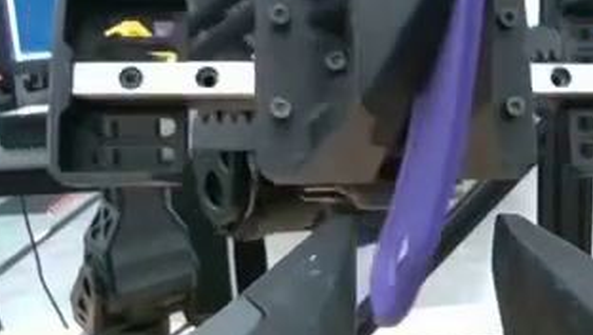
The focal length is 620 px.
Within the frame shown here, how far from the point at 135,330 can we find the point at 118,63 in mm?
396

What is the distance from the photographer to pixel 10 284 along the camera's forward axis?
10.151ft

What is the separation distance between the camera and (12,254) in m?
3.420

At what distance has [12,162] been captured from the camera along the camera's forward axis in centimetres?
94.8

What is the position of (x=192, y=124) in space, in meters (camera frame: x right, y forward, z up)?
(-0.029, 0.184, 0.013)

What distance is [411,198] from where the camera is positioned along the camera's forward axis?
123 mm

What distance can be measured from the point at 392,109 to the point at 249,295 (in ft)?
0.210

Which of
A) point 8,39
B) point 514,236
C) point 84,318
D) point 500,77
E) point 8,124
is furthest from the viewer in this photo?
point 8,124

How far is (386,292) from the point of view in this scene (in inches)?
4.96

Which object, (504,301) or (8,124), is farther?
(8,124)

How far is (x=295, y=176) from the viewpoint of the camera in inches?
6.16

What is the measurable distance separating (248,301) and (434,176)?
0.053 metres

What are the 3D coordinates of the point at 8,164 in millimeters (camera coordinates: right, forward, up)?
(-414, 949, 5)

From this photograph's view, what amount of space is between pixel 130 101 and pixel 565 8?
0.135m

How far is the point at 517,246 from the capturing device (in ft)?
0.299

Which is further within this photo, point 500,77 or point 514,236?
point 500,77

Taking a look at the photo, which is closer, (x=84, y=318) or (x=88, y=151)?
(x=88, y=151)

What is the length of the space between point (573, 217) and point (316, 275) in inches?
17.55

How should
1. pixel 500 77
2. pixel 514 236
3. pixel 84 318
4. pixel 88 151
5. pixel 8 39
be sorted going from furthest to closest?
pixel 8 39 → pixel 84 318 → pixel 88 151 → pixel 500 77 → pixel 514 236

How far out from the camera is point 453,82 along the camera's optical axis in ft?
0.357

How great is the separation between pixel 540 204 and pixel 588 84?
0.327m

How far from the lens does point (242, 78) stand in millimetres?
171

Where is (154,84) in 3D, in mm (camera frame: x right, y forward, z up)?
(-39, 178, 23)
